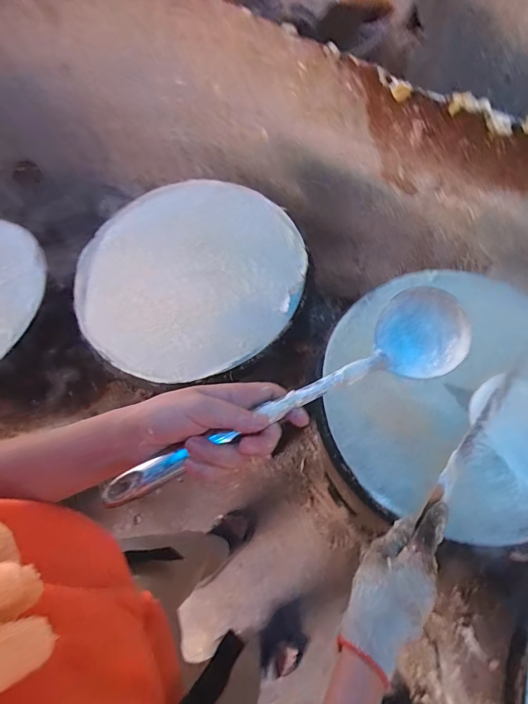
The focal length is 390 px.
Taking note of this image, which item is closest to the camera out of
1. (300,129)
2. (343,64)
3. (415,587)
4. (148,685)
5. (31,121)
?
(148,685)

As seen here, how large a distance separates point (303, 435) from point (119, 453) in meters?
1.067

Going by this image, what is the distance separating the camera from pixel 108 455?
319mm

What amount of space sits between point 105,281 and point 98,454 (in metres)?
0.409

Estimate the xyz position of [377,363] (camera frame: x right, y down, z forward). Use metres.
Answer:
(0.113, 0.012, 0.370)

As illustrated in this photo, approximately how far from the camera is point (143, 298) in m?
0.634

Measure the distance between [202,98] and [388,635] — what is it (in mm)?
1106

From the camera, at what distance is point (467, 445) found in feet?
1.468

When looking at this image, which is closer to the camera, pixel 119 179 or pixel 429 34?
pixel 429 34

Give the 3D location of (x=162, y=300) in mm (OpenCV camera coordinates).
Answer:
(-157, -83, 627)

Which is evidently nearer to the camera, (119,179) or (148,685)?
(148,685)

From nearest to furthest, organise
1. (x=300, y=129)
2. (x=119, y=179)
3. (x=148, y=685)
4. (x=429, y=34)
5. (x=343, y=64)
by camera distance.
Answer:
(x=148, y=685) → (x=343, y=64) → (x=300, y=129) → (x=429, y=34) → (x=119, y=179)

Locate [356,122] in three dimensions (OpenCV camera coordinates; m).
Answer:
(0.168, -0.413, 0.672)

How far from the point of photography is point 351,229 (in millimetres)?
975

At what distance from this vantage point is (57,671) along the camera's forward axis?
24.5cm

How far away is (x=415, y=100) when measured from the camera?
1.836ft

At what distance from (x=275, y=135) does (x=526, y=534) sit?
2.843 feet

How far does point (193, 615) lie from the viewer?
1176 mm

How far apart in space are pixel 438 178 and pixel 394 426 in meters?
0.471

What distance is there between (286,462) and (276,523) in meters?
0.191

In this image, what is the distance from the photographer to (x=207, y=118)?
3.310ft

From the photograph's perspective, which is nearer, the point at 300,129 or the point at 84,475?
the point at 84,475

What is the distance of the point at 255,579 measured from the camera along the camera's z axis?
3.921ft
